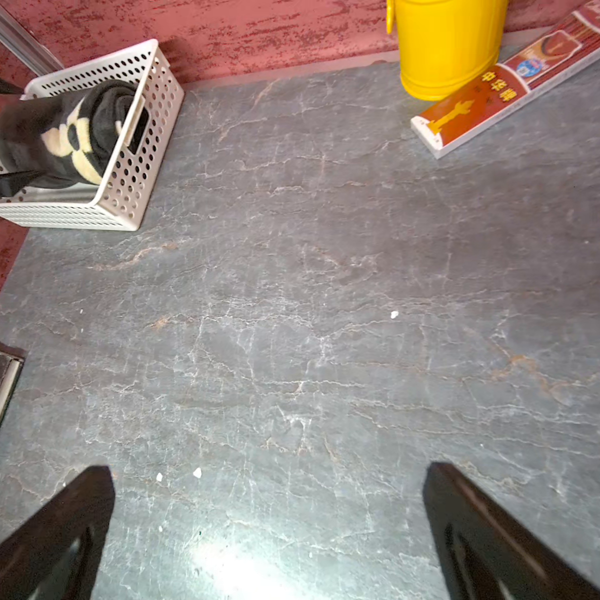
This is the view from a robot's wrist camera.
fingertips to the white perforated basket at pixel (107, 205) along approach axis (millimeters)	382
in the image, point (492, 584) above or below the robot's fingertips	below
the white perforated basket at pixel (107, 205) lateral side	left
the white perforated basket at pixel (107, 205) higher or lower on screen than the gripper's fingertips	higher
